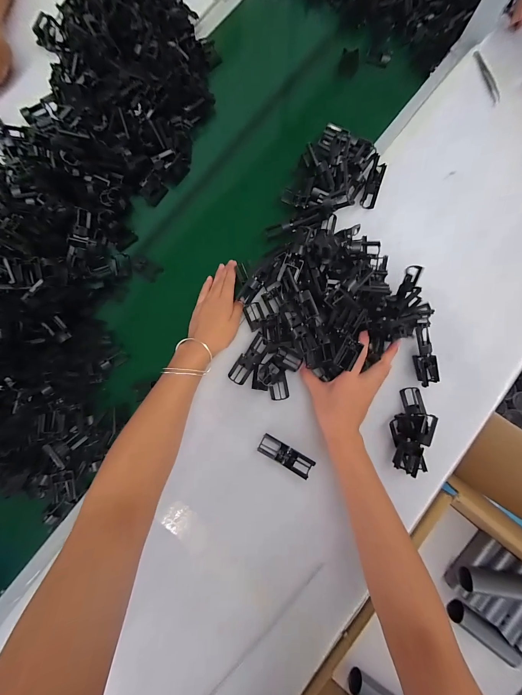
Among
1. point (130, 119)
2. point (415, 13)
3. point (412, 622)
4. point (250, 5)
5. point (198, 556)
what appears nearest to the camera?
point (412, 622)

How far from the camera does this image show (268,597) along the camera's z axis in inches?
15.41

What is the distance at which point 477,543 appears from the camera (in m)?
0.54

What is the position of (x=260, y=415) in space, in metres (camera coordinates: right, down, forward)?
(-0.001, 0.116, 0.459)

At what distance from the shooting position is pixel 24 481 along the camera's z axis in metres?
0.41

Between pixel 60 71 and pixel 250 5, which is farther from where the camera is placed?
pixel 250 5

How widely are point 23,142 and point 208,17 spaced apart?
1.397 feet

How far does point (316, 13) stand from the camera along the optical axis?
1.832 feet

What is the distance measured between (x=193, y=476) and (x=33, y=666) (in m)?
0.24

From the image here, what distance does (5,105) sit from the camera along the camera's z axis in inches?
20.63

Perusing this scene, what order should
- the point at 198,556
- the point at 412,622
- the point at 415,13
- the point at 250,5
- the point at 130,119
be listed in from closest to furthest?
the point at 412,622 < the point at 198,556 < the point at 130,119 < the point at 415,13 < the point at 250,5

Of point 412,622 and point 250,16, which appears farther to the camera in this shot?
point 250,16

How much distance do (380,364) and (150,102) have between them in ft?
1.90

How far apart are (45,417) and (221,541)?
31.9 centimetres

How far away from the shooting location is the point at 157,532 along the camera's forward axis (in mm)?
369

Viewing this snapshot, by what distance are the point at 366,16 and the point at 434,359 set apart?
67.6 cm

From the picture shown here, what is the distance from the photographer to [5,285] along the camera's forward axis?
0.41 m

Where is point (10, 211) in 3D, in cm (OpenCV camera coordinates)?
(-40.7, -22.1, 43.9)

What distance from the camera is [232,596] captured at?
383mm

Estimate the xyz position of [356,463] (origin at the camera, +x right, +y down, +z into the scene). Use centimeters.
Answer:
(13.2, 16.1, 37.6)

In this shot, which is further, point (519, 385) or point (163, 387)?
point (519, 385)

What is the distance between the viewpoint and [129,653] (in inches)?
12.33

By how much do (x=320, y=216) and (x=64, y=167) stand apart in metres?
0.43
